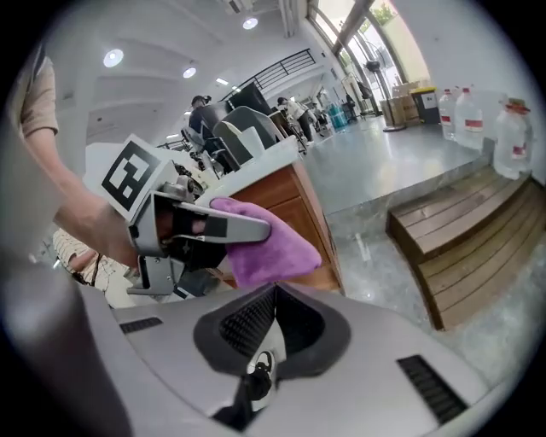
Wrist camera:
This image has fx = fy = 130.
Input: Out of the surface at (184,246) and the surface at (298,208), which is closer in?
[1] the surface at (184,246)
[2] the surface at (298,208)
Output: 1
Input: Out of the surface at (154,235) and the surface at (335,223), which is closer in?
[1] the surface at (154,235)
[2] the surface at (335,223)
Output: 1
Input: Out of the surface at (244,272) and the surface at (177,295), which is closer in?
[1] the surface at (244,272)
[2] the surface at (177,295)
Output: 1
